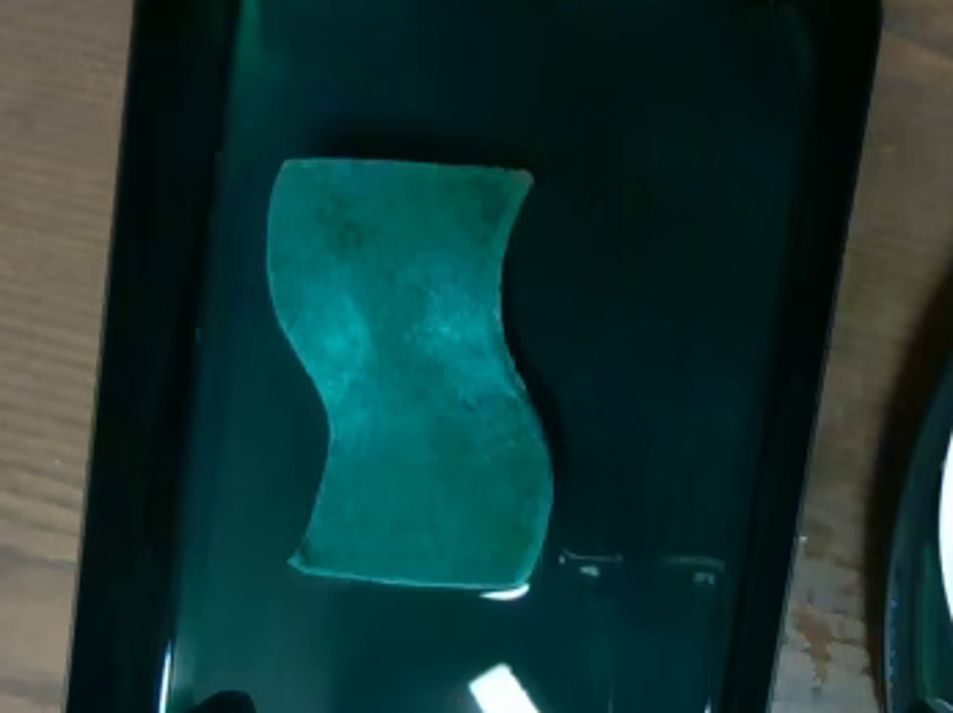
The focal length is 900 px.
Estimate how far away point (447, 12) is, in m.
0.26
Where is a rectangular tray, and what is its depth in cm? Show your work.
Location: (791, 345)
Edges: (99, 369), (809, 440)
Apparent span = sqrt((809 - 99)^2 + (440 - 369)^2) = 714 px
Actual span: about 19.7 cm
Depth = focal length * actual span / apparent span = 900 * 19.7 / 714 = 24.8 cm
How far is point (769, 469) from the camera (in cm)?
26.4
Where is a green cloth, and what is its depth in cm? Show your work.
Location: (411, 375)
Edges: (393, 159), (425, 585)
Apparent span = sqrt((425 - 393)^2 + (585 - 159)^2) = 427 px
Actual span: about 11.6 cm
Depth = focal length * actual span / apparent span = 900 * 11.6 / 427 = 24.4 cm
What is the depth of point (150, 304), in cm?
25.3
